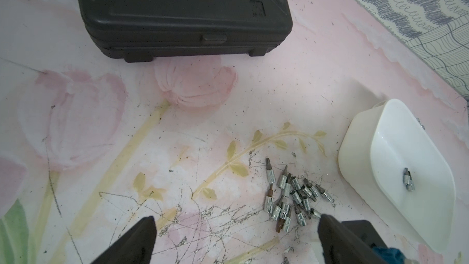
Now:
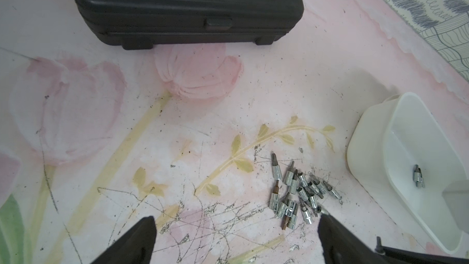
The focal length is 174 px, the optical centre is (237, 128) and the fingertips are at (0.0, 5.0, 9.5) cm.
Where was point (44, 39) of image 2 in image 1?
[51, 53]
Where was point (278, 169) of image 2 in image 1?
[272, 173]
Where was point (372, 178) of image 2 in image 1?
[363, 181]
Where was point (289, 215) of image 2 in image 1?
[283, 217]
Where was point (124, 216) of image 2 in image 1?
[125, 219]
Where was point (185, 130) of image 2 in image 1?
[183, 137]
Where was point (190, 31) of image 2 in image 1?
[187, 45]
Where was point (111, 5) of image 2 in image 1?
[116, 23]
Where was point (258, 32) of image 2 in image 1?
[251, 45]
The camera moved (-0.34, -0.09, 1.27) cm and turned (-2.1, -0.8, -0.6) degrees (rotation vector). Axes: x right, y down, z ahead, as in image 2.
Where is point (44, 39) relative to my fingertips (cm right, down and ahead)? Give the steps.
In image 1: (51, 53)
Lens distortion: small
Without the rotation = (51, 53) rotated by (2.1, 0.8, 0.6) degrees = (54, 45)
Disparity in x = 54 - 44 = 10 px
Pixels from centre = 54 - 237 = -183 px
Depth = (focal length * move right - pixels from centre * move ahead) / disparity = (174 * (-0.34) - (-183) * 1.27) / 10 = (-59.16 - (-232.41)) / 10 = 173.25 / 10 = 17.3 cm
Right of the camera: about -19.2 cm
Down from the camera: about -8.2 cm
From the fingertips = (right, down, depth) - fingertips = (-19.2, -8.2, 17.3) - (0.0, 5.0, 9.5) = (-19.2, -13.2, 7.8) cm
Is that point where the fingertips would close? no
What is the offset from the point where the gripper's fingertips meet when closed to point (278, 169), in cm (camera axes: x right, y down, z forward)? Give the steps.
In image 1: (272, 173)
Lens distortion: small
Without the rotation = (272, 173) rotated by (2.1, 0.8, 0.6) degrees = (274, 167)
Disparity in x = 274 - 278 = -4 px, too small to triangulate
Depth: about 23.7 cm
Right of the camera: about 5.6 cm
Down from the camera: about 5.3 cm
From the fingertips = (right, down, depth) - fingertips = (5.6, 5.3, 23.7) - (0.0, 5.0, 9.5) = (5.6, 0.3, 14.2) cm
Is that point where the fingertips would close? no
